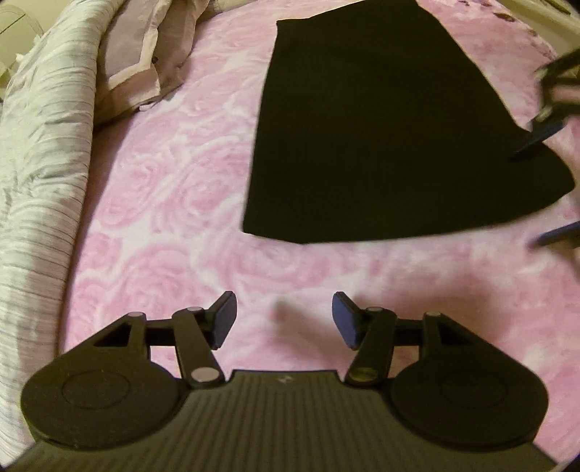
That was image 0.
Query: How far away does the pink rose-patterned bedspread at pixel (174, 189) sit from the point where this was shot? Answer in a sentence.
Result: The depth of the pink rose-patterned bedspread at pixel (174, 189) is 32.3 centimeters.
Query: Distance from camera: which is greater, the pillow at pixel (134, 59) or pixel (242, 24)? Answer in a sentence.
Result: Ranking the pillow at pixel (134, 59) and pixel (242, 24) by depth, the farther comes out as pixel (242, 24).
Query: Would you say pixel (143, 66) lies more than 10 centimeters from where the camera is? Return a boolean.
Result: True
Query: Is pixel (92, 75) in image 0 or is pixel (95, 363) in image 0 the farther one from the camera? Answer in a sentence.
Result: Checking pixel (92, 75) in image 0 against pixel (95, 363) in image 0, the farther from the camera turns out to be pixel (92, 75) in image 0.
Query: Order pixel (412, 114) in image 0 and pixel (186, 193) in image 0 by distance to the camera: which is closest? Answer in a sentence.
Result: In the depth comparison of pixel (412, 114) in image 0 and pixel (186, 193) in image 0, the closer one is pixel (412, 114) in image 0.
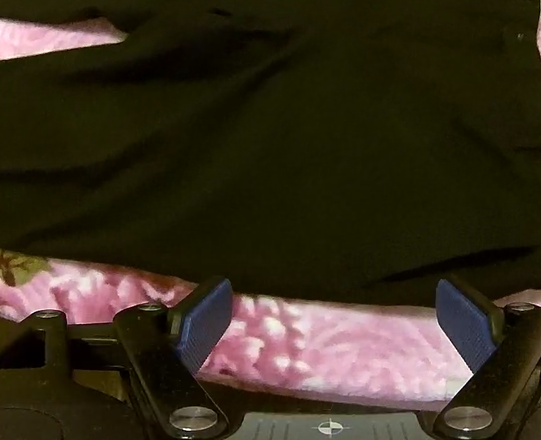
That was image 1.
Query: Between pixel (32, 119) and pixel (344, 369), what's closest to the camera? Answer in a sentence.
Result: Between pixel (32, 119) and pixel (344, 369), the one more in the foreground is pixel (344, 369).
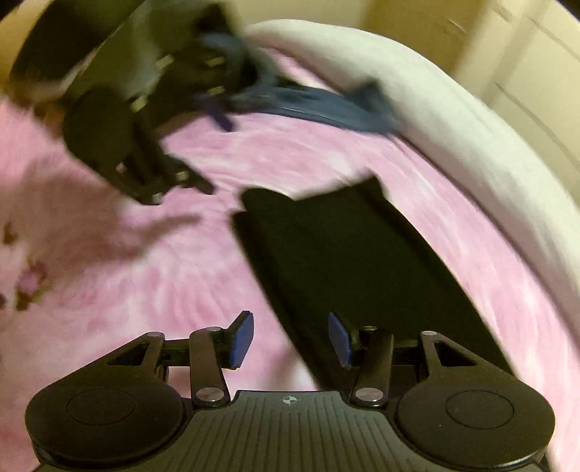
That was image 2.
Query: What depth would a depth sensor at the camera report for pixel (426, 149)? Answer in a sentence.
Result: Pixel (426, 149) has a depth from the camera of 38.5 centimeters.
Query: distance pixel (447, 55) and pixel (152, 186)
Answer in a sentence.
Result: Going straight from pixel (447, 55) to pixel (152, 186) covers 178.4 centimeters.
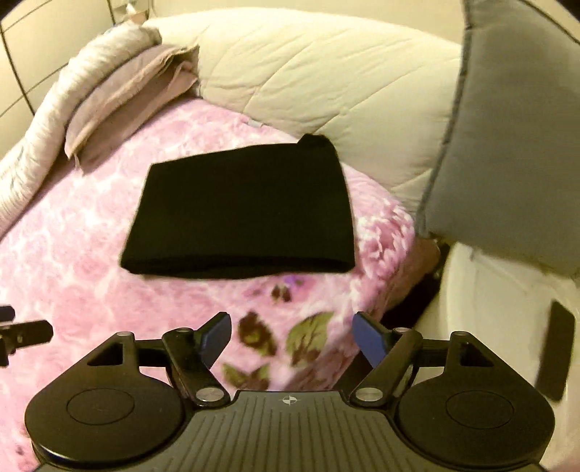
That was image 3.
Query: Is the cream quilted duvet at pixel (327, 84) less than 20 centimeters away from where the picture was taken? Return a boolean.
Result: False
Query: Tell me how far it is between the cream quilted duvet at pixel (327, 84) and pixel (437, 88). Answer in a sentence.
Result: The actual distance between the cream quilted duvet at pixel (327, 84) and pixel (437, 88) is close to 19.0 centimeters.
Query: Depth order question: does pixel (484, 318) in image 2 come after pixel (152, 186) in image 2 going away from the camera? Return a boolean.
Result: True
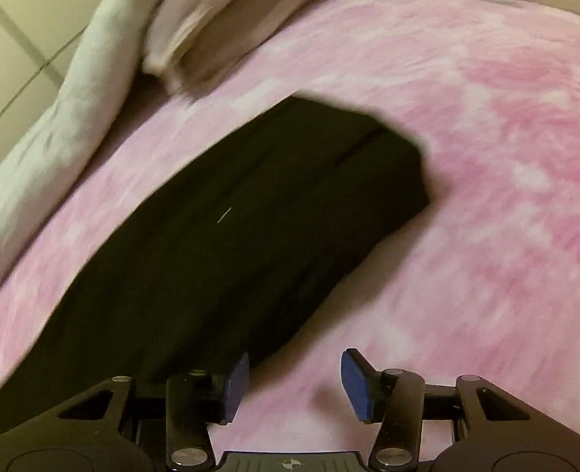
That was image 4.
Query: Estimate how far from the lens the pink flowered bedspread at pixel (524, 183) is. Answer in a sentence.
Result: The distance from the camera to the pink flowered bedspread at pixel (524, 183) is 20.4 centimeters.
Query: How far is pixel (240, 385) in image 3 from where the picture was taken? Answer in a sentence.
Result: The z-distance from the camera to pixel (240, 385) in image 3 is 28.6 centimeters.
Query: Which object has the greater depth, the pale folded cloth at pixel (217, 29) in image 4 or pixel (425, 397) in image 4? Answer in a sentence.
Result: Of the pair the pale folded cloth at pixel (217, 29) in image 4 and pixel (425, 397) in image 4, the one farther out is the pale folded cloth at pixel (217, 29) in image 4.
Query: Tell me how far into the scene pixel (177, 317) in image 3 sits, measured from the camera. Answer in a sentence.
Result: By my estimate, pixel (177, 317) in image 3 is 34.1 centimeters from the camera.
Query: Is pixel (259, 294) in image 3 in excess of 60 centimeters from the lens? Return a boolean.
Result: False
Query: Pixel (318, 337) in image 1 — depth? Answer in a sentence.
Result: By my estimate, pixel (318, 337) in image 1 is 33.7 centimeters from the camera.
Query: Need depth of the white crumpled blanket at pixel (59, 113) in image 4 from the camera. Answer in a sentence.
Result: From where the picture was taken, the white crumpled blanket at pixel (59, 113) in image 4 is about 52.3 centimeters away.
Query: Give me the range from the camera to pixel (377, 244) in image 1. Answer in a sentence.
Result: The camera's distance to pixel (377, 244) in image 1 comes out to 34.2 centimeters.
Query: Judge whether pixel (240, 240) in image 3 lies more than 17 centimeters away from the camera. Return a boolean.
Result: True
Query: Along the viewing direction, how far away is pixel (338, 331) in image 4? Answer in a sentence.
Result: The distance from the camera to pixel (338, 331) in image 4 is 20.8 centimeters.
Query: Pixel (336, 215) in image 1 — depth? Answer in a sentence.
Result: The camera is separated from pixel (336, 215) in image 1 by 35.4 centimeters.
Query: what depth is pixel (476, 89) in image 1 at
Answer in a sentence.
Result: Along the camera's viewing axis, pixel (476, 89) in image 1 is 36.6 centimeters out.
